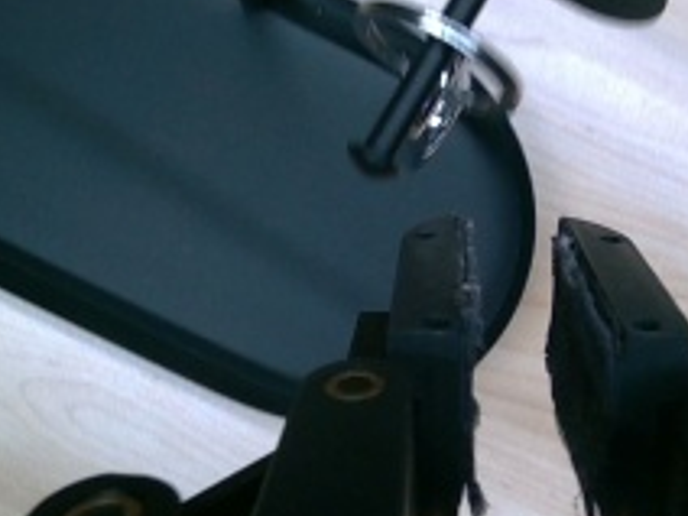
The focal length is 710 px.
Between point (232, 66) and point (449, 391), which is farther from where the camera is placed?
point (232, 66)

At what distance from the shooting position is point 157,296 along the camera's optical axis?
302 mm

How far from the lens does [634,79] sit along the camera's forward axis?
0.283 m

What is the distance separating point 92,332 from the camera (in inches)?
11.98

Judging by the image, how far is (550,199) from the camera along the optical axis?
0.942 feet

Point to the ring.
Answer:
[442,60]

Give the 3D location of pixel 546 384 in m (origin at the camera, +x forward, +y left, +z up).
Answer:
(0.287, -0.085, -0.053)

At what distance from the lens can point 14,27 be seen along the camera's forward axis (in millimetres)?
306

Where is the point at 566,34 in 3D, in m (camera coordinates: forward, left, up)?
(0.285, -0.094, 0.094)

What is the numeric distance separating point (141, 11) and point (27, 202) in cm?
9.0

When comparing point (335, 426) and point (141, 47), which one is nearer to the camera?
point (335, 426)

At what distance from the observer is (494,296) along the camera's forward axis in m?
0.286

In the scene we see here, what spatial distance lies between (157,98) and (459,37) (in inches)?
8.58

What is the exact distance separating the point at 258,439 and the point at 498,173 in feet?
0.485

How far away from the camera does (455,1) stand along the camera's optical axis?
106 millimetres

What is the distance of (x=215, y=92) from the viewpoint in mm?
297

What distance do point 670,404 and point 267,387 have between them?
0.771 feet

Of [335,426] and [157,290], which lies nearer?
[335,426]
